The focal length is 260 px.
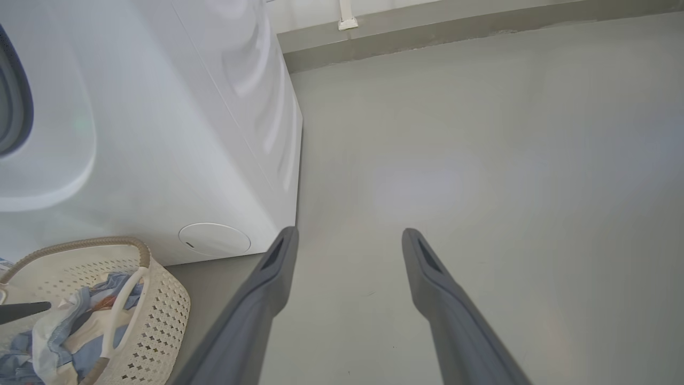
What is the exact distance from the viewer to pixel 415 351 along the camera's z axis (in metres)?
0.326

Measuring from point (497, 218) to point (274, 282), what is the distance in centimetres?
44.1

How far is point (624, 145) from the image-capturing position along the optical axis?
1.537 feet

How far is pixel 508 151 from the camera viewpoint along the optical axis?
514mm

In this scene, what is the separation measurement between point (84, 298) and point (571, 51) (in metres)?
1.207

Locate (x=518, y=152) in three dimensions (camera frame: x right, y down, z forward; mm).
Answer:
(346, -75, 505)

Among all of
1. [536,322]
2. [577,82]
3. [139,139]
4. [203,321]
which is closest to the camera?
[139,139]

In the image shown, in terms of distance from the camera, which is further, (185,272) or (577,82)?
(577,82)

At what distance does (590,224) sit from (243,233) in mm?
521

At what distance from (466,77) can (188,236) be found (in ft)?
2.492

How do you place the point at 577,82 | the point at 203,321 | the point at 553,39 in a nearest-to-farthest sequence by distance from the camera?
1. the point at 203,321
2. the point at 577,82
3. the point at 553,39

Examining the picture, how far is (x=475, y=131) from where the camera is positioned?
56.7 centimetres

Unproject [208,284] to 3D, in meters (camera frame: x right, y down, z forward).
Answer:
(-0.222, 0.157, 0.443)

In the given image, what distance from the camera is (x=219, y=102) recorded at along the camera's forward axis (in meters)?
0.273

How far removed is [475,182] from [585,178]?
182 millimetres

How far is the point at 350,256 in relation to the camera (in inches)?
16.91

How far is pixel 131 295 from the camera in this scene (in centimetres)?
31.5

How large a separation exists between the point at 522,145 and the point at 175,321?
2.214 feet

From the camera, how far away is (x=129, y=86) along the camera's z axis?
0.212 metres

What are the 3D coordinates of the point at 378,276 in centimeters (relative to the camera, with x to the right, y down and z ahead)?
(5.8, 12.8, 39.8)

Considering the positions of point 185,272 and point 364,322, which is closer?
point 364,322

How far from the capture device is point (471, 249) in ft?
1.304

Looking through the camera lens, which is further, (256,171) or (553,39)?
(553,39)
